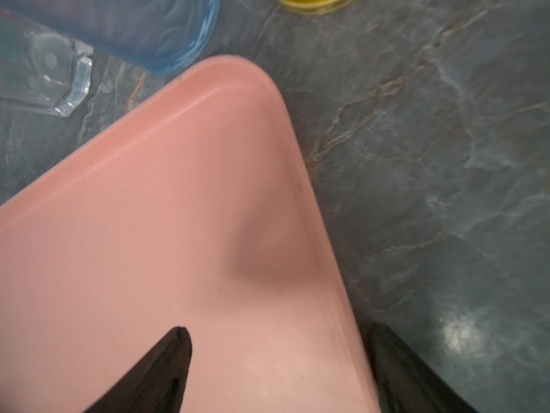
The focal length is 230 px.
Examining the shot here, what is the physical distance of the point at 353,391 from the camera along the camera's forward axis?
10.0 centimetres

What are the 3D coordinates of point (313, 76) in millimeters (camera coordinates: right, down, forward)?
(17, -53, 100)

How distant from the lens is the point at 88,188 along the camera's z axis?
0.501 feet

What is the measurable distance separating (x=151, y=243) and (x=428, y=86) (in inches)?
6.00

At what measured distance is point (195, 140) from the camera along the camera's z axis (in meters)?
0.122

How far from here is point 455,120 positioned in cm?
8.3

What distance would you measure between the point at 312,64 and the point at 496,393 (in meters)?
0.140

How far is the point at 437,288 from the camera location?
89 millimetres

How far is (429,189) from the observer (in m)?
0.088

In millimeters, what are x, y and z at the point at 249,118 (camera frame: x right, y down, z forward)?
(-12, -40, 111)

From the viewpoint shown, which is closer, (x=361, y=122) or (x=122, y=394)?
(x=122, y=394)

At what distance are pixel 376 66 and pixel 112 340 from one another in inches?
8.22

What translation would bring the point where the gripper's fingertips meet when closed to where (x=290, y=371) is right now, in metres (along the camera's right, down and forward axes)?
(0.008, 0.023, 0.015)

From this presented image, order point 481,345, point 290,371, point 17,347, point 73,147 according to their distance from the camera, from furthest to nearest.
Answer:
point 17,347, point 73,147, point 290,371, point 481,345

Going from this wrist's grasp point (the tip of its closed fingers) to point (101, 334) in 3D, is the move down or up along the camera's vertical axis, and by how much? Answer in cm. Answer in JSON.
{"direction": "down", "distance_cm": 3.0}

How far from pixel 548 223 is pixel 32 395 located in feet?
1.141

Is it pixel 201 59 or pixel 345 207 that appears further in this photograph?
pixel 201 59

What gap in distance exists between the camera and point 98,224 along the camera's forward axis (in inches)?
5.96

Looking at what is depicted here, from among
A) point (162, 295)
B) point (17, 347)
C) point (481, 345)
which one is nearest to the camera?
point (481, 345)

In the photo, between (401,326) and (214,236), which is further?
(214,236)

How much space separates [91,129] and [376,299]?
0.192 metres

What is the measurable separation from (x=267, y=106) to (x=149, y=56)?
0.060 metres

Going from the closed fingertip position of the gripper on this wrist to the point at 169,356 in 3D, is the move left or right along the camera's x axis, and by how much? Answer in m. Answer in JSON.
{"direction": "left", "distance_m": 0.036}

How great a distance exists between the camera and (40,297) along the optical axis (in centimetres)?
18.2

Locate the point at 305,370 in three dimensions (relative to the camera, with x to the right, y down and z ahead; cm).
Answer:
(1.4, 7.1, 10.7)

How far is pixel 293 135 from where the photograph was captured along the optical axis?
103 mm

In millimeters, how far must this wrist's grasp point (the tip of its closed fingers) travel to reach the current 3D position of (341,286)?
34
